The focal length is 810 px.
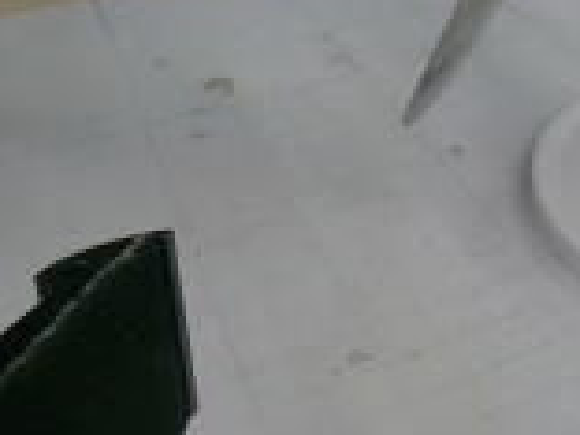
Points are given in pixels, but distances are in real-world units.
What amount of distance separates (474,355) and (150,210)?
18.0 centimetres

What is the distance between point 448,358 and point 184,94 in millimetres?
267

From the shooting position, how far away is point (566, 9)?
543mm

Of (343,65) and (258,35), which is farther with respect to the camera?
(258,35)

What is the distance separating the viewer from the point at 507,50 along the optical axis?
0.499 m

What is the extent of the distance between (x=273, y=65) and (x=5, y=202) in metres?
0.176

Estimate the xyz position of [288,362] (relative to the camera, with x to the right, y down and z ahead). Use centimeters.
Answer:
(0.1, 5.4, 30.9)

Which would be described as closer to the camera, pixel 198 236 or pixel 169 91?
pixel 198 236

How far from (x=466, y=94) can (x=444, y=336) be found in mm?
198

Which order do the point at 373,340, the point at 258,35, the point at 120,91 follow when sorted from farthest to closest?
the point at 258,35
the point at 120,91
the point at 373,340

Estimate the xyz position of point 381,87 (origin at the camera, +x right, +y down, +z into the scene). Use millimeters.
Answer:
(54, -77, 478)

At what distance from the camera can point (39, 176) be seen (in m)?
0.446

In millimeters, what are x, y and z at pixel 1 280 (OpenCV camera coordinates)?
(-117, 27, 379)

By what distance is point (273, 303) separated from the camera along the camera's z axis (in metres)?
0.338

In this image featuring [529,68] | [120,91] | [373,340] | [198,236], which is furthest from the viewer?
[120,91]

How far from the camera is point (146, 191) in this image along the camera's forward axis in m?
0.421

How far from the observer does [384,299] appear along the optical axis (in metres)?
0.329

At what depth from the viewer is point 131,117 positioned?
486 mm

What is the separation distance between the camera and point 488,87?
462 millimetres

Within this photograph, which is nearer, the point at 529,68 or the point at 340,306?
the point at 340,306

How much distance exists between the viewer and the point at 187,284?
0.357 m

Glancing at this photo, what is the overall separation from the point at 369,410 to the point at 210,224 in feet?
0.456

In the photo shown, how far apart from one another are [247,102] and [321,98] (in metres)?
0.042
